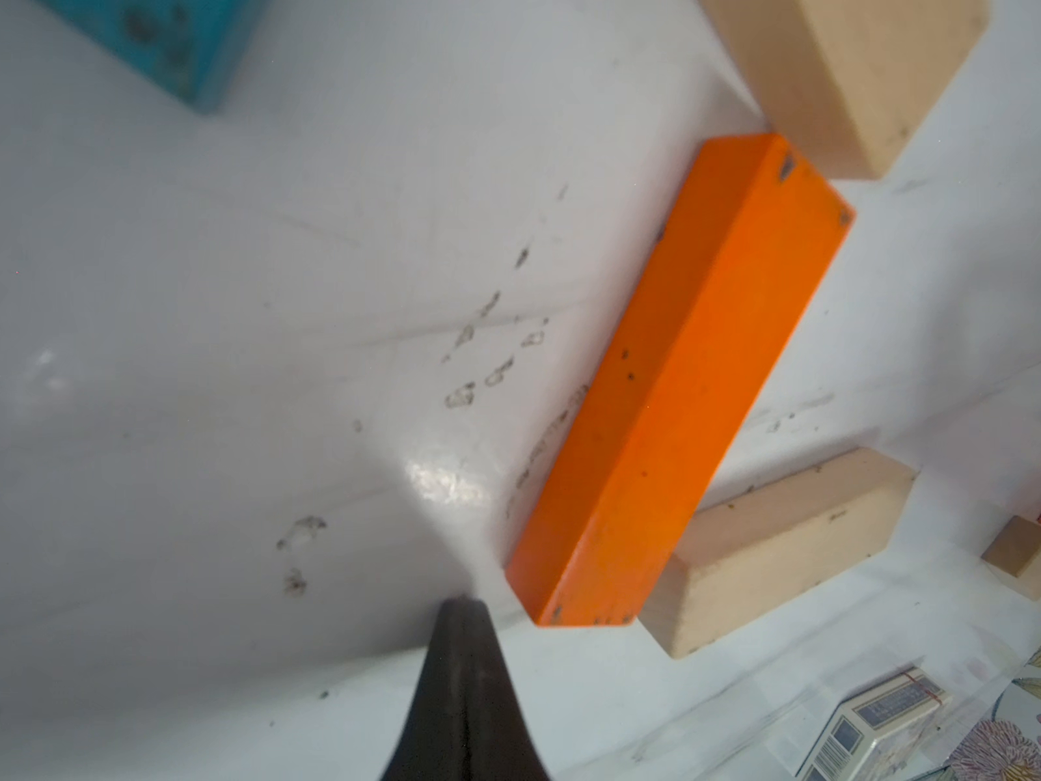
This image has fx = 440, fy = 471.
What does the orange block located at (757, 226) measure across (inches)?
About 1 in across.
